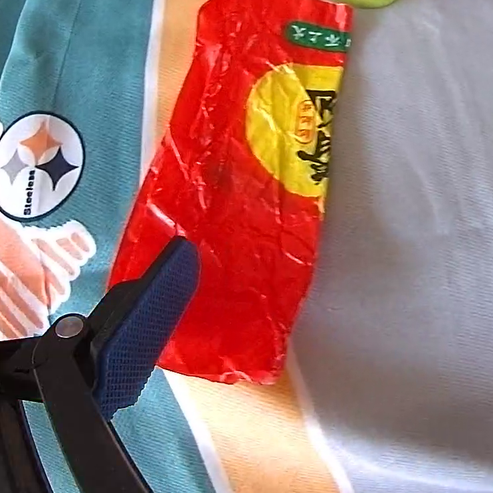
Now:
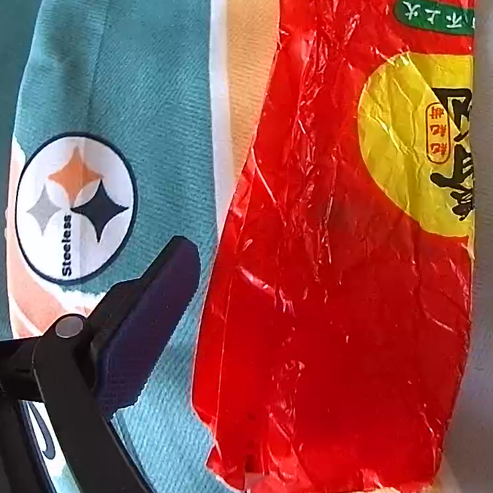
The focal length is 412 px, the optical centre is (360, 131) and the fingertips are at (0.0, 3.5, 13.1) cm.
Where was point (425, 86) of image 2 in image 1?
[300, 88]
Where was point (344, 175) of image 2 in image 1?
[233, 148]
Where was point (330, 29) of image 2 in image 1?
[232, 44]
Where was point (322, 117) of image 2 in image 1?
[221, 106]
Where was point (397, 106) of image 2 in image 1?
[277, 101]
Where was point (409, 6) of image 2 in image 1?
[297, 29]
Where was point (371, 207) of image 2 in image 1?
[250, 172]
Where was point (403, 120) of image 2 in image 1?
[280, 111]
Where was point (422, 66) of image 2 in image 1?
[300, 73]
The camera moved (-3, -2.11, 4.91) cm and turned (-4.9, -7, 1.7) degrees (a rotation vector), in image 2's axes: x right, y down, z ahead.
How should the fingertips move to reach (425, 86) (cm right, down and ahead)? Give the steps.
In image 1: (300, 88)
Lens distortion: small
Without the rotation = (300, 88) rotated by (4.9, 7, -1.7) degrees = (349, 54)
Disparity in x = 349 - 425 = -76 px
Pixels from centre = 349 - 360 = -11 px
Depth = (focal length * move right - pixels from centre * move ahead) / disparity = (412 * (-3) - (-11) * 4.91) / (-76) = (-1236 - (-54.01)) / (-76) = -1181.99 / (-76) = 15.6 cm
Right of the camera = (x - centre x) * depth / focal length = (425 - 360) * 15.6 / 412 = 2.5 cm
Down from the camera = (y - centre y) * depth / focal length = (86 - 131) * 15.6 / 412 = -1.7 cm
From the fingertips = (right, down, depth) - fingertips = (2.5, -1.7, 15.6) - (0.0, 3.5, 13.1) = (2.5, -5.2, 2.5) cm
Would the fingertips close on that exact spot? no
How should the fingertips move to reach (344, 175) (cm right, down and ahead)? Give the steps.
In image 1: (233, 148)
Lens distortion: too large to triangulate
Estimated depth: about 13.6 cm
Right of the camera = (x - centre x) * depth / focal length = (344 - 360) * 13.6 / 412 = -0.5 cm
Down from the camera = (y - centre y) * depth / focal length = (175 - 131) * 13.6 / 412 = 1.5 cm
From the fingertips = (right, down, depth) - fingertips = (-0.5, 1.5, 13.6) - (0.0, 3.5, 13.1) = (-0.5, -2.0, 0.5) cm
Would the fingertips close on that exact spot? maybe
